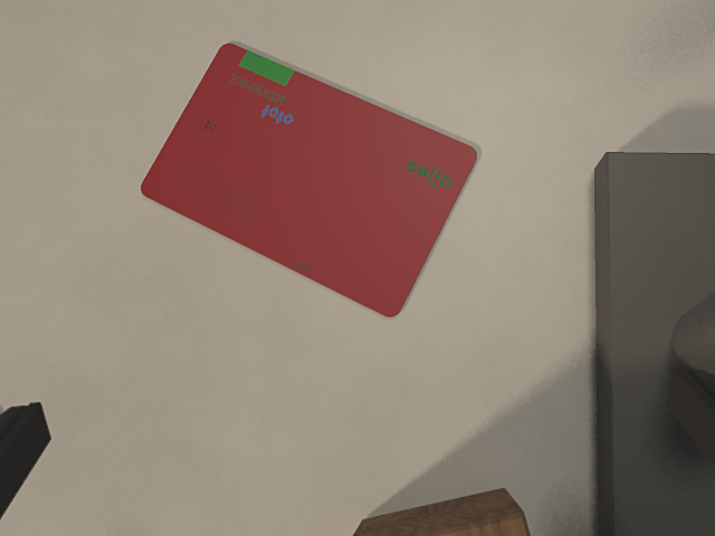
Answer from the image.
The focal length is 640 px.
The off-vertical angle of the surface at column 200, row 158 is 90°.
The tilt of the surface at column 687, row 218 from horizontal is 0°.
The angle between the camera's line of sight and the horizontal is 77°.
